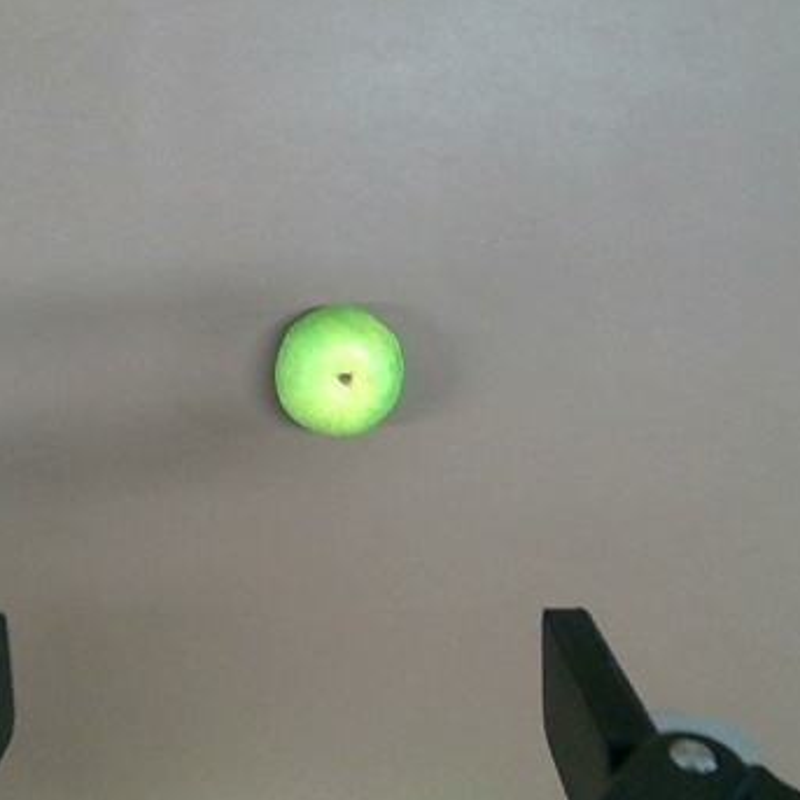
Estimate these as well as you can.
from the fingertips, is the apple @ column 337, row 369 under 9 inches away
Yes or no?
no
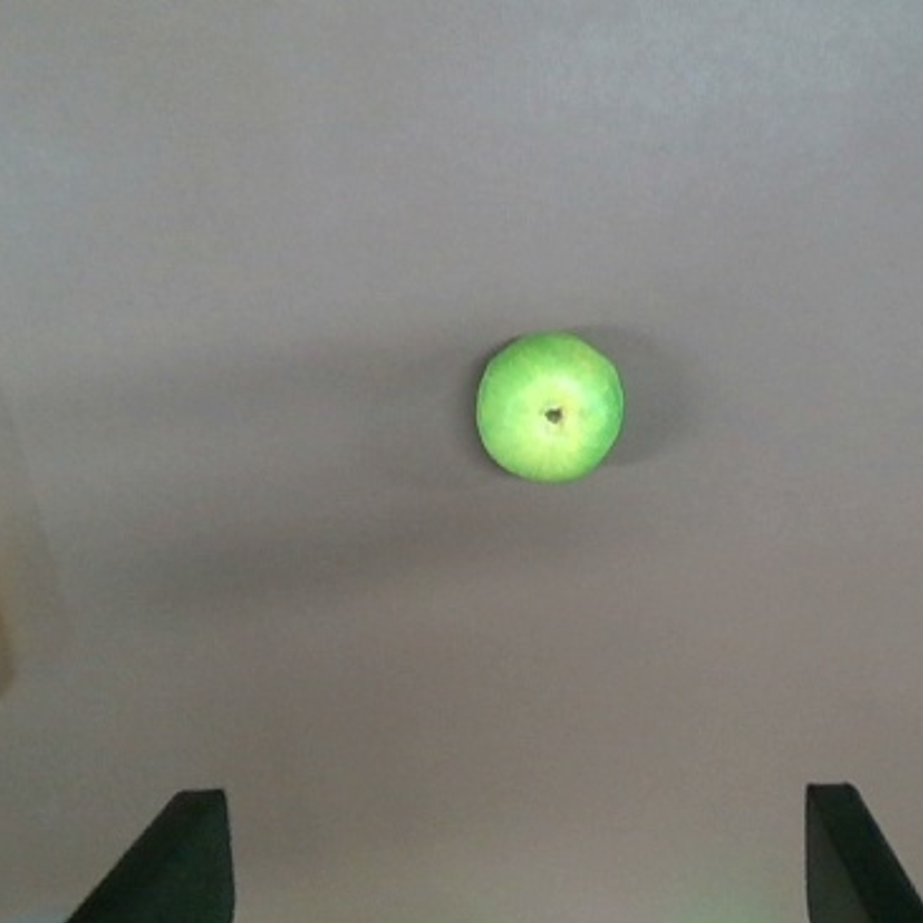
from the fingertips, is the apple @ column 551, row 404 under 9 inches away
Yes or no?
no
